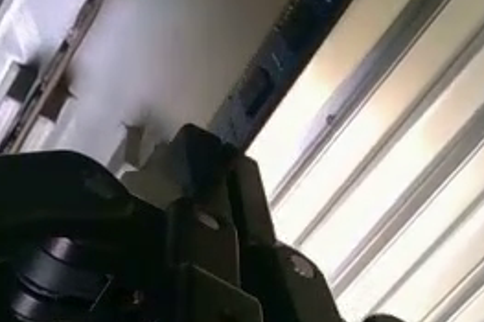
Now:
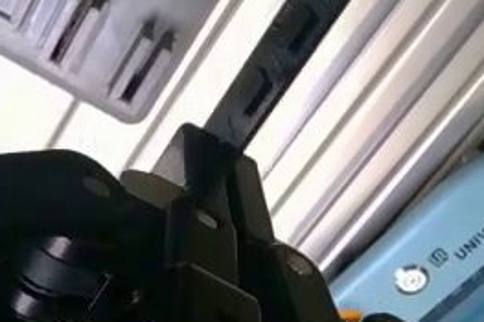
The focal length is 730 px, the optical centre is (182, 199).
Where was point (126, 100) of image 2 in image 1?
hidden
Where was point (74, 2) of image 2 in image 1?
[13, 108]
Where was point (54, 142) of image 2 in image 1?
out of view
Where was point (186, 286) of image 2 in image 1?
on the gripper
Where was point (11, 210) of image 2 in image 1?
on the gripper
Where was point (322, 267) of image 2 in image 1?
out of view
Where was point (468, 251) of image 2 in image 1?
out of view
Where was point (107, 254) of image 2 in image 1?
on the gripper
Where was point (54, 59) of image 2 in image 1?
out of view
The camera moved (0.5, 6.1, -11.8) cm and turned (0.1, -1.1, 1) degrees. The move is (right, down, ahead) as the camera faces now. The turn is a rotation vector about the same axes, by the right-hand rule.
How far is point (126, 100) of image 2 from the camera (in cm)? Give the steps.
Match in image 1: hidden, so can't triangulate
Estimated depth ≈ 33.3 cm
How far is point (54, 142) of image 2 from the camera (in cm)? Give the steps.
Match in image 1: out of view, so can't triangulate
Estimated depth ≈ 37.1 cm
